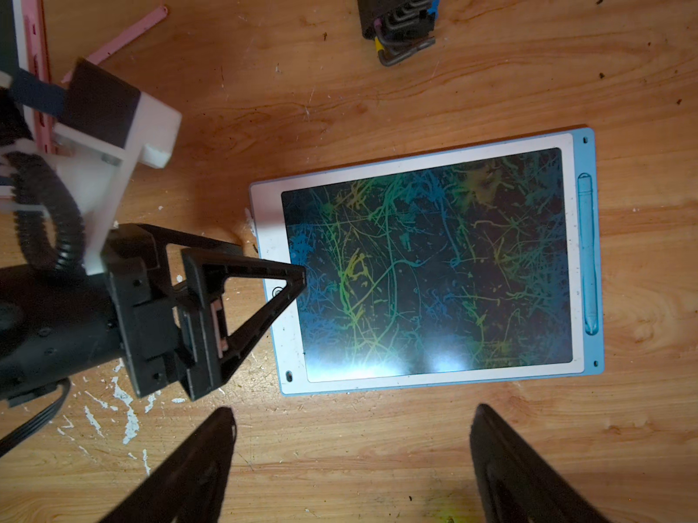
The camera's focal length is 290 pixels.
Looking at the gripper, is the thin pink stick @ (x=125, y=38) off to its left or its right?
I'm going with left.

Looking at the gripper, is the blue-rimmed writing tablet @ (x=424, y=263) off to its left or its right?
I'm going with right.

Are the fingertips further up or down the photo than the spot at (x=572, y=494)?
In the photo, the fingertips appear further up.

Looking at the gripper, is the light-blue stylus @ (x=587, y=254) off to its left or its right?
I'm going with right.

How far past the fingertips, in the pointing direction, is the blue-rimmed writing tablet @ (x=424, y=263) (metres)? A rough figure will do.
The blue-rimmed writing tablet @ (x=424, y=263) is 0.16m ahead.

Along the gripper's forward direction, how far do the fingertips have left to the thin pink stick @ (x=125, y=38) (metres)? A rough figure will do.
It's 0.25m.

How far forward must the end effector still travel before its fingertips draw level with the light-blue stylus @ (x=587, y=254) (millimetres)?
Roughly 154mm ahead of the tips.

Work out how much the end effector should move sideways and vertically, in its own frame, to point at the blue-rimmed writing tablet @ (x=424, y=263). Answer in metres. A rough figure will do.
Move 0.06m right and 0.03m down.

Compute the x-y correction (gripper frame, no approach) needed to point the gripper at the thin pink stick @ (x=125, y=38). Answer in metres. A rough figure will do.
The gripper should go 0.21m left and 0.13m up.

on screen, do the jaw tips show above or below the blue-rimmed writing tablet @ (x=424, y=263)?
In the picture, the jaw tips are below the blue-rimmed writing tablet @ (x=424, y=263).

